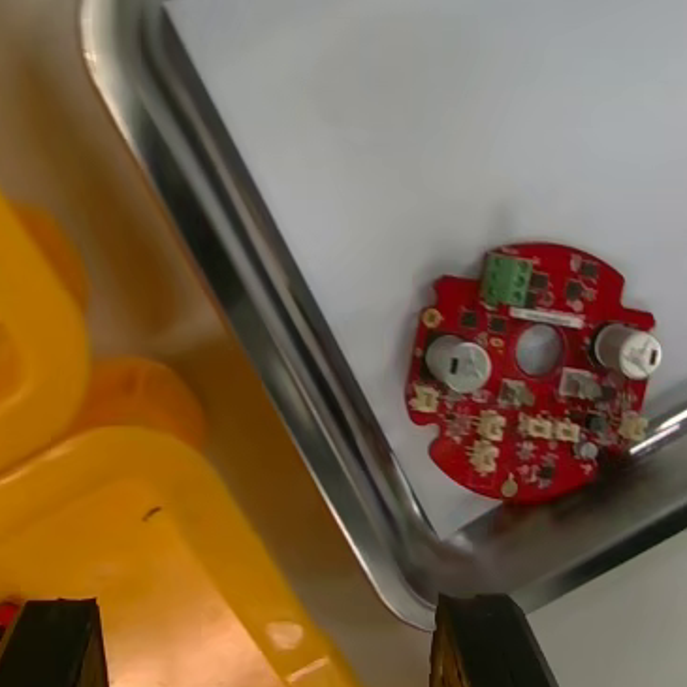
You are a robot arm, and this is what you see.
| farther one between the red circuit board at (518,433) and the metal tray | The red circuit board. |
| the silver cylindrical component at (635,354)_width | 15 millimeters. |
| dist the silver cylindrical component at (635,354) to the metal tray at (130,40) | 187 millimeters. |
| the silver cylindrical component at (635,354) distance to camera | 243 millimeters. |
